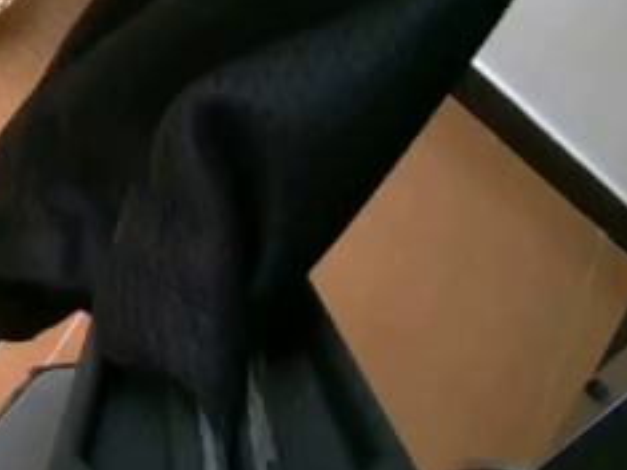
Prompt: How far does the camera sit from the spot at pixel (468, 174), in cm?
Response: 177.6 cm

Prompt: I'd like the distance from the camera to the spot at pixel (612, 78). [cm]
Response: 167.0 cm

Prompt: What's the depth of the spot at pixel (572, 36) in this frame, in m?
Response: 1.642 m

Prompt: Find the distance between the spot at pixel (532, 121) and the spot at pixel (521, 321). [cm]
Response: 38.8 cm

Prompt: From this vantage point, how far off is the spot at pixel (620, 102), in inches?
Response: 67.0 in

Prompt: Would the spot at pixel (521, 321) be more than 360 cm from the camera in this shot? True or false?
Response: false

